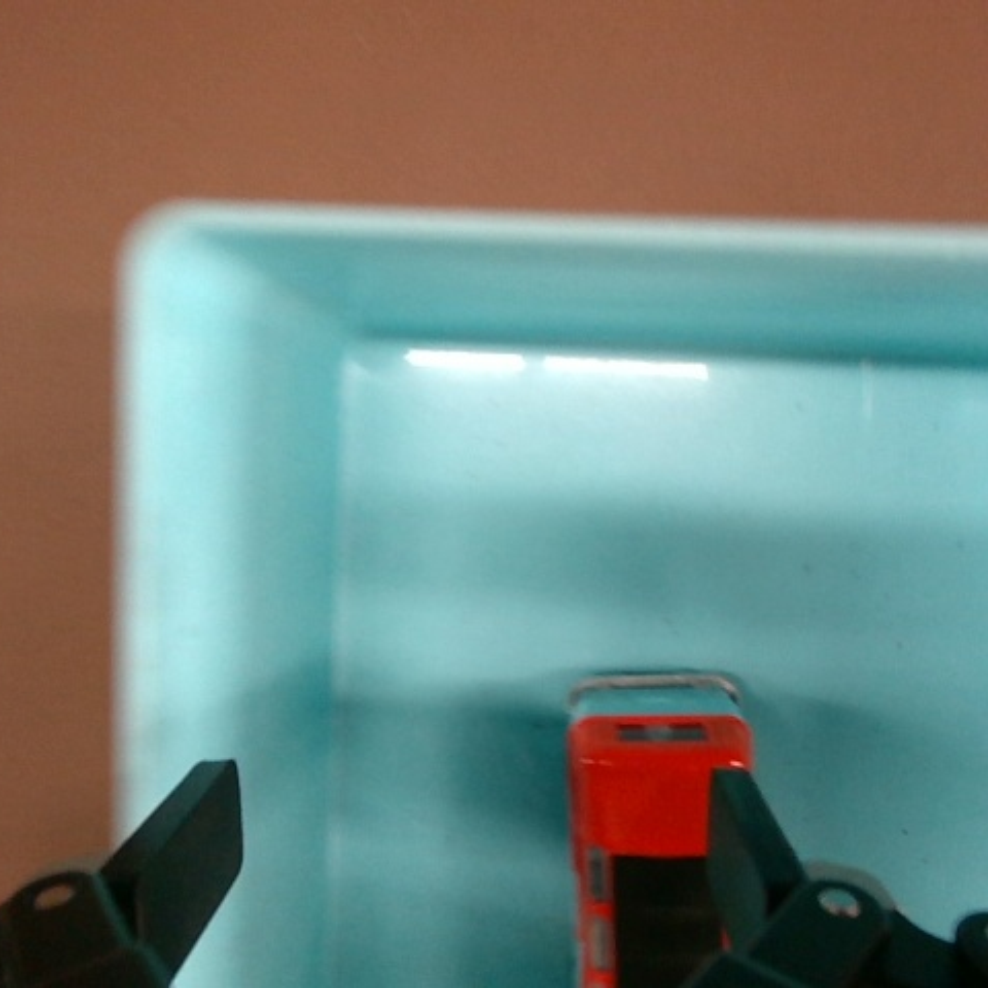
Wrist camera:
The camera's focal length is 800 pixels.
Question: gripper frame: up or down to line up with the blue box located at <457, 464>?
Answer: up

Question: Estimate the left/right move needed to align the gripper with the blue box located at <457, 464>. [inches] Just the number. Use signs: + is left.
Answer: 0.5

